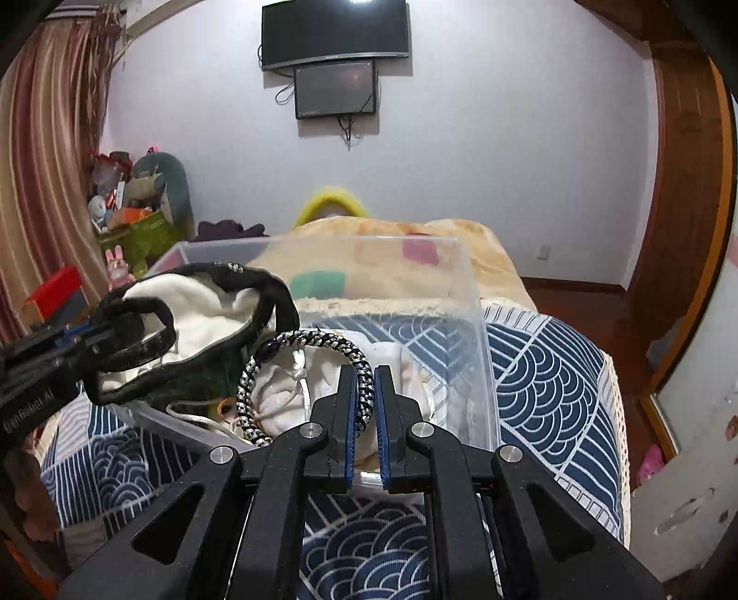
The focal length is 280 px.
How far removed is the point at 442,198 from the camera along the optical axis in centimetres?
138.8

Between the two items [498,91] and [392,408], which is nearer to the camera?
[392,408]

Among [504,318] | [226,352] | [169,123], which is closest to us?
[226,352]

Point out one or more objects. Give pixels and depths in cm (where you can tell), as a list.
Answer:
- bin [475,351]: 12.4 cm
- white drawstring bag [286,397]: 11.8 cm
- black-and-white braided bracelet [300,365]
- blue-and-white wave-pattern cover [544,369]: 16.5 cm

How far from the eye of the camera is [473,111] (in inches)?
43.27

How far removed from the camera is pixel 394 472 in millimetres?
65

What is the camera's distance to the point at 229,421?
0.362 feet

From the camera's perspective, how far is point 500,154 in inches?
47.48

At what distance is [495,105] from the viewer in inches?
41.70

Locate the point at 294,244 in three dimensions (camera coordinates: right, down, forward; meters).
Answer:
(-0.051, -0.048, 0.213)

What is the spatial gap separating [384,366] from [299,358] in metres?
0.039

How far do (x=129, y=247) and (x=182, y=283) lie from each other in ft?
4.995

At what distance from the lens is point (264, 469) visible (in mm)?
61

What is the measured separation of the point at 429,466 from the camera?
66 millimetres

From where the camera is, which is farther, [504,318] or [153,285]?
[504,318]

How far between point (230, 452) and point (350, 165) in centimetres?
147.9

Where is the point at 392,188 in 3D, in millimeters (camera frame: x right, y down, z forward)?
(163, -614, 1386)

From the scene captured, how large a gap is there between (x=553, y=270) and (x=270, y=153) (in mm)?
1840
